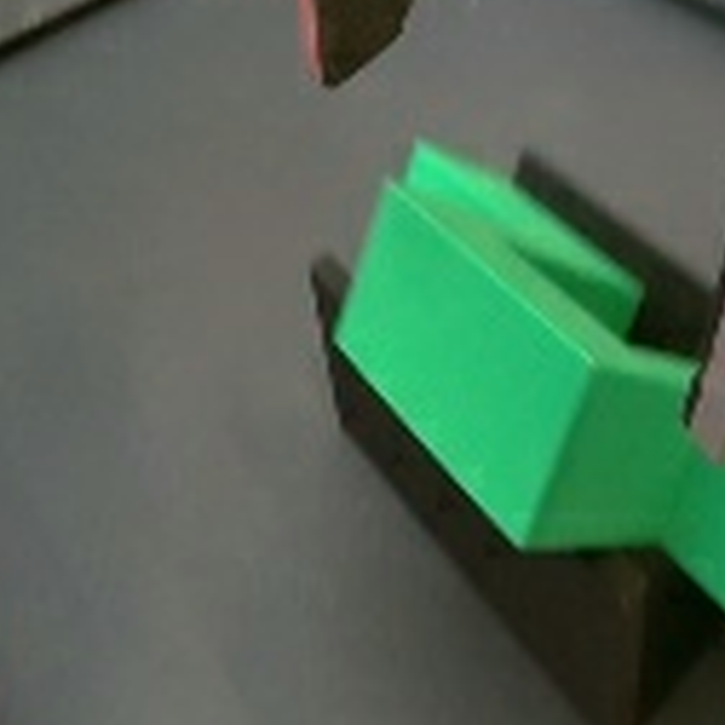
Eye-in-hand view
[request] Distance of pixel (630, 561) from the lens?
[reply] 18.6 cm
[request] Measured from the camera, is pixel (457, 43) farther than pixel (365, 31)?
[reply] yes
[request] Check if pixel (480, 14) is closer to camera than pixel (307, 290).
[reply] no
